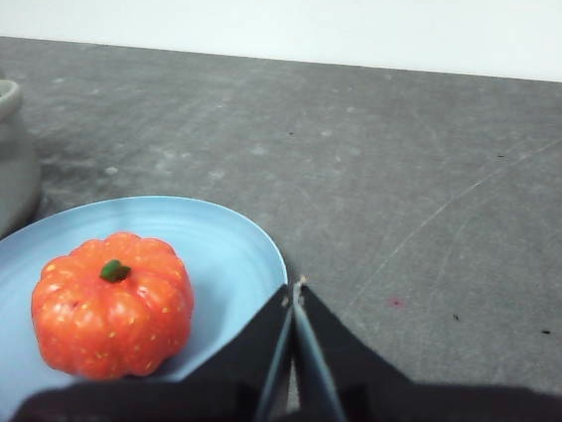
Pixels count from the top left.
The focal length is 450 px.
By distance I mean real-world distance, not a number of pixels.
1. how far is it the spot at pixel column 320, row 148 to the spot at pixel column 249, row 383
Round it.
about 42 cm
2. please estimate depth for the spot at pixel column 443, row 365
Round it.
about 25 cm
3. How far back is the spot at pixel column 547, row 98 relative to the spot at pixel column 320, row 148, as seen by the camera? Round it.
about 12 cm
4. Which object, the spot at pixel column 411, row 395 or the spot at pixel column 382, row 372, has more distance to the camera?
the spot at pixel column 382, row 372
5. Can you tell how far the spot at pixel column 454, row 70 is from the camera? Round it.
about 70 cm
6. What's the 3D distance the spot at pixel column 411, row 395 to the spot at pixel column 443, row 365? Round it.
about 22 cm
7. Measure how far the spot at pixel column 454, row 70 and the spot at pixel column 547, row 98 are from each other. Round it.
about 15 cm
8. Along the viewing direction, how far away is the spot at pixel column 249, row 383? Round it.
about 7 cm
